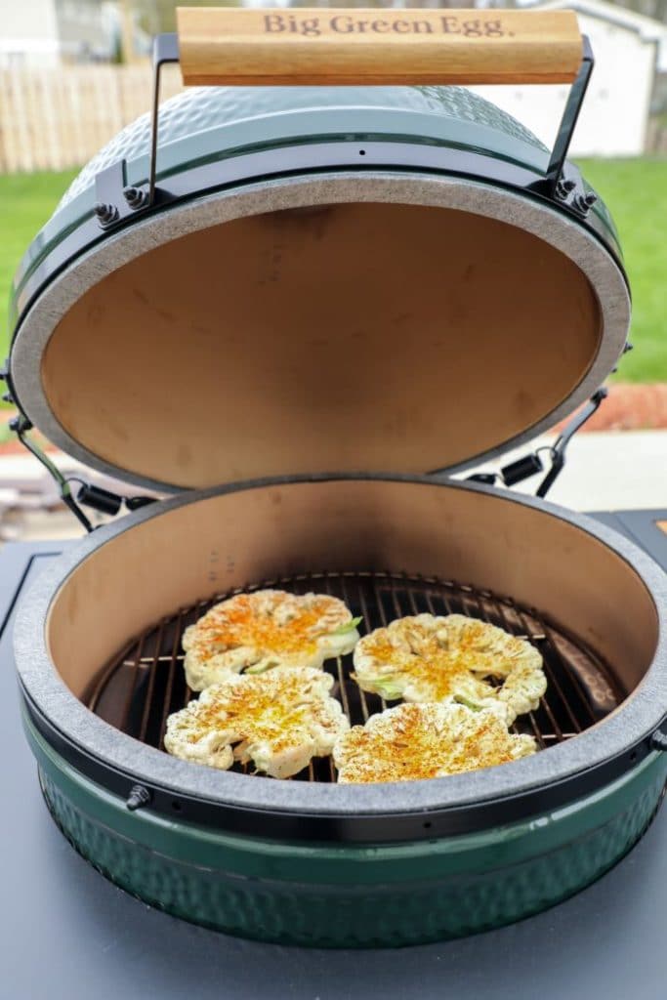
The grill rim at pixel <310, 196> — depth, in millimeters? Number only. 950
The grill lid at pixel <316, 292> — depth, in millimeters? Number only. 1273
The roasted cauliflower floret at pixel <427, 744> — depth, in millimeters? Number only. 1039
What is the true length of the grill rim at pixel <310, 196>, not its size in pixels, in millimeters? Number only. 427
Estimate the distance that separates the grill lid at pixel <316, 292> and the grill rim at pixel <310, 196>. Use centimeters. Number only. 32.3
